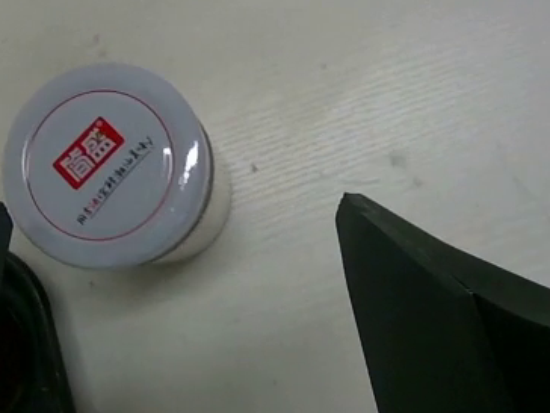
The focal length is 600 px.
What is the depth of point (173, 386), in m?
0.249
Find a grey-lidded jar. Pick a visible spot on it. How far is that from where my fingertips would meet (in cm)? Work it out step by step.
Where the fingertips would meet: at (171, 211), depth ≈ 14.9 cm
Grey-lidded jar: at (117, 182), depth ≈ 17.2 cm
Ahead = object depth − fingertip depth = 17.2 − 14.9 = 2.3 cm
Right of the fingertips ≈ -1.7 cm
Down from the fingertips ≈ -0.5 cm
Distance = √(ahead² + right² + down²) = √(2.3² + (-1.7)² + (-0.5)²) = 2.9 cm
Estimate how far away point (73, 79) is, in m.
0.180
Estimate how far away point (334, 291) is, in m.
0.248
